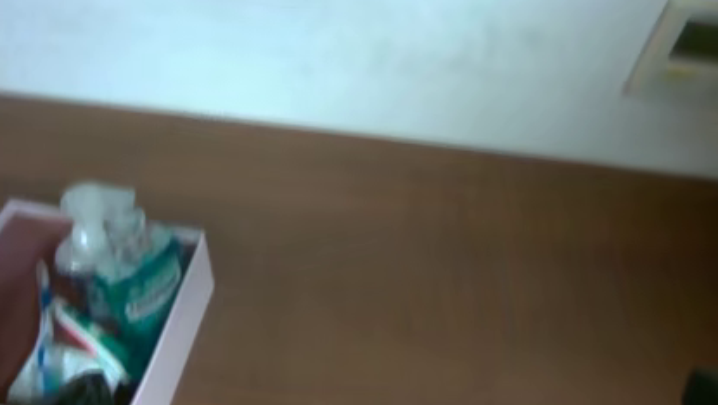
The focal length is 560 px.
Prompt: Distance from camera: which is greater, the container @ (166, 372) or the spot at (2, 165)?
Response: spot at (2, 165)

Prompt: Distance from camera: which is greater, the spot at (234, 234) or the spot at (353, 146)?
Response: spot at (353, 146)

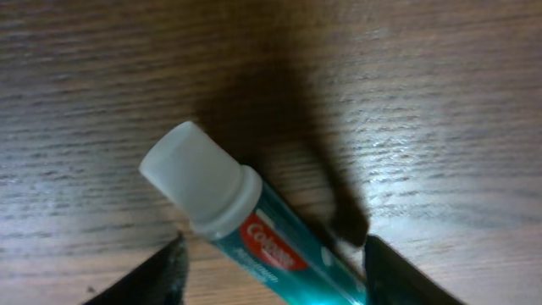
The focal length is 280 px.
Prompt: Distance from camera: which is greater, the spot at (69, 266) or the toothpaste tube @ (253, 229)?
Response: spot at (69, 266)

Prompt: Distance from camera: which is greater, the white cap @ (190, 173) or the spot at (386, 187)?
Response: spot at (386, 187)

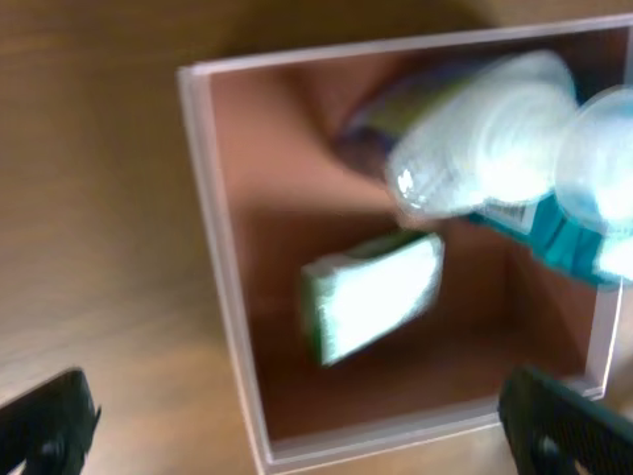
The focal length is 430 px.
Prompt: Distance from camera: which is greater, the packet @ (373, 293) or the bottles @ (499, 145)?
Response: packet

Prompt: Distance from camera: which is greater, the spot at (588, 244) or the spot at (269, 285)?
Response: spot at (269, 285)

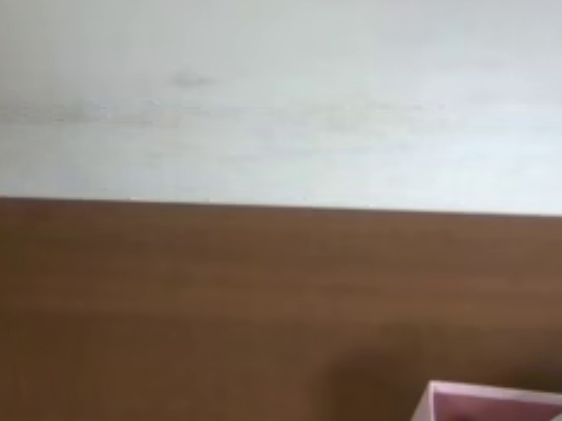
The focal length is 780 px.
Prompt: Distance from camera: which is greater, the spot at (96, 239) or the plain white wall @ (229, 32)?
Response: spot at (96, 239)

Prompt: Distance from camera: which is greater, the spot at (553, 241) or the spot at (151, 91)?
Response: spot at (553, 241)

